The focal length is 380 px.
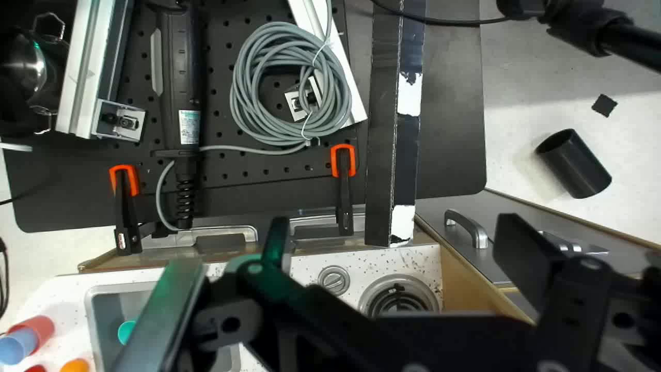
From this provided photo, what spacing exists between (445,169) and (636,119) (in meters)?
1.07

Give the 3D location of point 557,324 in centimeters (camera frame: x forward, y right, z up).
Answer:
(8.1, 4.8, -2.9)

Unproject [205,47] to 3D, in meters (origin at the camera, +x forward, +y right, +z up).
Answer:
(0.440, -0.145, 0.161)

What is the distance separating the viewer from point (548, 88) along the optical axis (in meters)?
1.15

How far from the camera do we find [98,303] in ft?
2.16

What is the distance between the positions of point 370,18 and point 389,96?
96 mm

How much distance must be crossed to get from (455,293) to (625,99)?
1012 mm

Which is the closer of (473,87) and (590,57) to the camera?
(473,87)

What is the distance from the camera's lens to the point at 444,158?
46.8 cm

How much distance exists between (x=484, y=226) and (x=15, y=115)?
0.68 metres

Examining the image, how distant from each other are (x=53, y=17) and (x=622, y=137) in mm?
1424

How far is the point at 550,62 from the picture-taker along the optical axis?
113.9 centimetres

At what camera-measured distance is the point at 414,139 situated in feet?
1.49

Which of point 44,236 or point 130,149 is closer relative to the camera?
point 130,149

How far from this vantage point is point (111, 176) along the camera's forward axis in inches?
17.88

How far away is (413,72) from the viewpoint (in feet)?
1.43

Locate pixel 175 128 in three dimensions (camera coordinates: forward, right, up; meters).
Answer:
(0.422, -0.172, 0.064)

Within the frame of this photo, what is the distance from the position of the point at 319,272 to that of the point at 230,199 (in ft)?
0.73

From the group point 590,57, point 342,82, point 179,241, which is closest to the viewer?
point 342,82

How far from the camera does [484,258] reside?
53.7 centimetres

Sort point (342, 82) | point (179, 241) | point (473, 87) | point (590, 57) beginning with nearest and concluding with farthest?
point (342, 82) < point (473, 87) < point (179, 241) < point (590, 57)

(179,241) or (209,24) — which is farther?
(179,241)

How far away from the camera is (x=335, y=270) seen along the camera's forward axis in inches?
24.56
